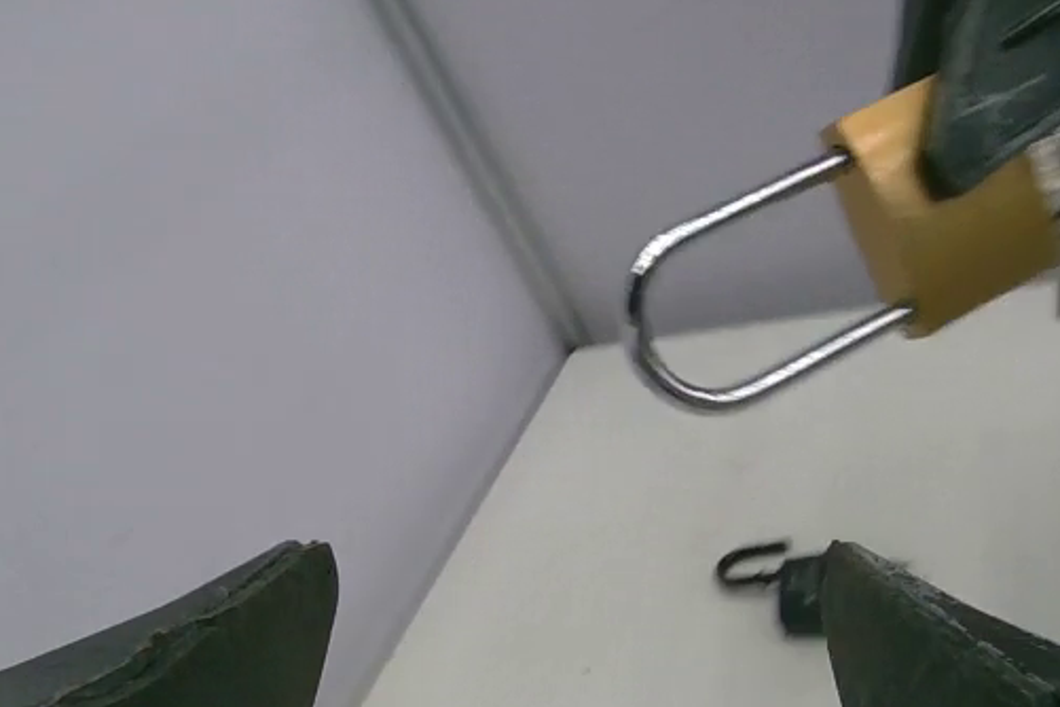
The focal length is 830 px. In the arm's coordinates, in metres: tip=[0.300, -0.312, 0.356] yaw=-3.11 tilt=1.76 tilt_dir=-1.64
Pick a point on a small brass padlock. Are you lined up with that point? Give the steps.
Small brass padlock: pixel (942, 259)
Where the gripper would land if it went straight down: below the picture
Offset right in the picture: about 0.086 m
Offset up in the picture: about 0.076 m
Picture right, in the arm's axes = (cos(yaw), sin(yaw)) = (cos(-3.11), sin(-3.11)) = (-1.000, -0.032)
Picture up, in the arm's axes = (-sin(yaw), cos(yaw)) = (0.032, -1.000)
Move = offset right * picture right + offset up * picture up = 0.086 * (-1.000, -0.032) + 0.076 * (0.032, -1.000) = (-0.084, -0.079) m
Goal = tip + move = (0.300, -0.312) + (-0.084, -0.079) = (0.216, -0.391) m
Length of the move = sqrt((-0.084)^2 + (-0.079)^2) = 0.115 m
Lined up (within 0.02 m)? 0.115 >= 0.02, so no
